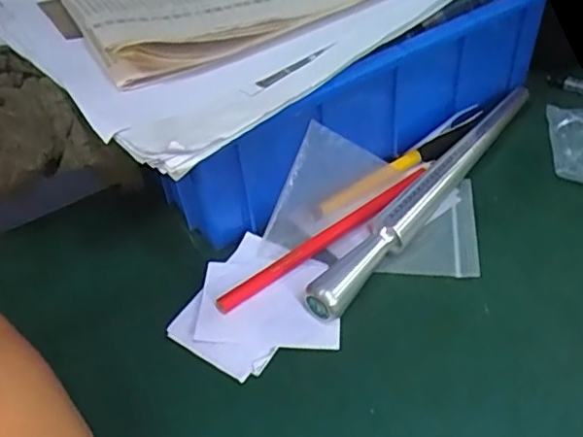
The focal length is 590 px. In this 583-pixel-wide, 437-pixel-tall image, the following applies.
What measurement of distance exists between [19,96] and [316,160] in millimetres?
168

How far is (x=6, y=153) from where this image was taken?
31.7cm

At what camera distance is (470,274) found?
32.0 cm

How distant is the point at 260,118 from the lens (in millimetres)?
290

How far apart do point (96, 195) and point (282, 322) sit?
0.556 ft

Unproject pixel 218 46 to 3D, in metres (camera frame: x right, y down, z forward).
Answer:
(-0.039, -0.091, 0.315)

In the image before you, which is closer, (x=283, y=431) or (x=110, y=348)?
(x=283, y=431)

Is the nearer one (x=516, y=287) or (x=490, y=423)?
(x=490, y=423)

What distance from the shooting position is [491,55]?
386 mm

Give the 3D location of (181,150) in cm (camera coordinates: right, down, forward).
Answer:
(-5.0, -3.1, 26.7)

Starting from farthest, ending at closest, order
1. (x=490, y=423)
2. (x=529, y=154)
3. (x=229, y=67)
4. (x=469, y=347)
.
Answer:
(x=529, y=154) > (x=229, y=67) > (x=469, y=347) > (x=490, y=423)

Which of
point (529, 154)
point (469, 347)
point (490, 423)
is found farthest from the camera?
point (529, 154)

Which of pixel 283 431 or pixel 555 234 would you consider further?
pixel 555 234

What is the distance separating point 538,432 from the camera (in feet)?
0.83

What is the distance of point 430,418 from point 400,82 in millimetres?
192

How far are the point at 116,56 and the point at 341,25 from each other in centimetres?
12.2

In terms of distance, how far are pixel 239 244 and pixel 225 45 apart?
4.33 inches

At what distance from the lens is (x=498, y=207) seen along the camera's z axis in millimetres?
357

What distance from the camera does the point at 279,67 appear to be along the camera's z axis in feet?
1.03

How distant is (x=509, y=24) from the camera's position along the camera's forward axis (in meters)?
0.38

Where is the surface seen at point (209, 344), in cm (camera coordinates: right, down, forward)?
(-4.2, 6.4, 30.1)

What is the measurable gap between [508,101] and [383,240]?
15.7cm

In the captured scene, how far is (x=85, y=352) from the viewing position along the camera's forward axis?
1.102ft
